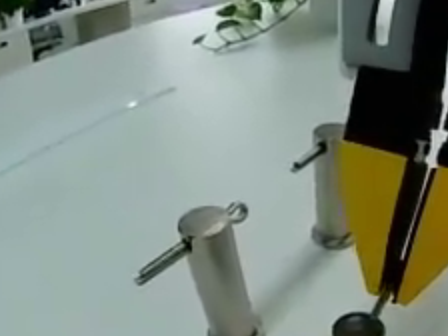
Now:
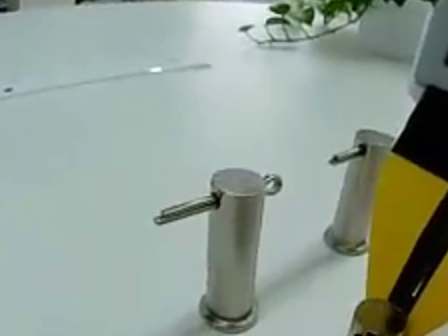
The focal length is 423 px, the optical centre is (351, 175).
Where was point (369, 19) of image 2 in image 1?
out of view
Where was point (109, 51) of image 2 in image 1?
[73, 102]
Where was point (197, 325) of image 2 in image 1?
out of view
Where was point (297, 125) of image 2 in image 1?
[267, 125]
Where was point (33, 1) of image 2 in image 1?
out of view
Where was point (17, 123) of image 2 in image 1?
[3, 203]
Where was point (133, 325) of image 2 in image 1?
out of view
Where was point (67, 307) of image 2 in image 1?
out of view
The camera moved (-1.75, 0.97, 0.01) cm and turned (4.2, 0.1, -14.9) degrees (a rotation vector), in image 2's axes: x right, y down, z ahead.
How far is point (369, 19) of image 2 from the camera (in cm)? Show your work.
In image 1: out of view, so can't triangulate
Depth ≈ 74.8 cm
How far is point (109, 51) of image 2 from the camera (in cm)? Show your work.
In image 1: (73, 102)
Lens distortion: too large to triangulate
Depth ≈ 48.1 cm
